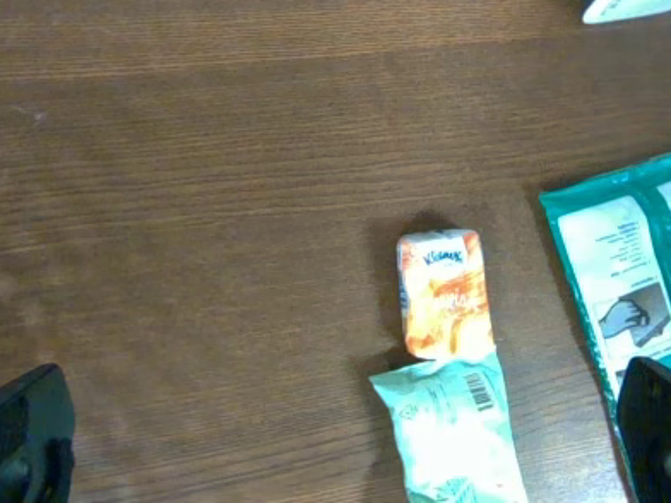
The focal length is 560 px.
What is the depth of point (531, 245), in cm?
38.5
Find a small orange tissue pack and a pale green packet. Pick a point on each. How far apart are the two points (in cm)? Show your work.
Small orange tissue pack: at (440, 260), depth: about 34.7 cm
Pale green packet: at (444, 397), depth: about 33.5 cm
Offset across the image: about 8.1 cm
Depth offset = 34.7 - 33.5 = 1.2 cm
Distance = sqrt(offset across the image^2 + depth offset^2) = sqrt(8.1^2 + 1.2^2) = 8.2 cm
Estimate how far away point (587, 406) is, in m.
0.379
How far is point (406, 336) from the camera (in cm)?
35.0
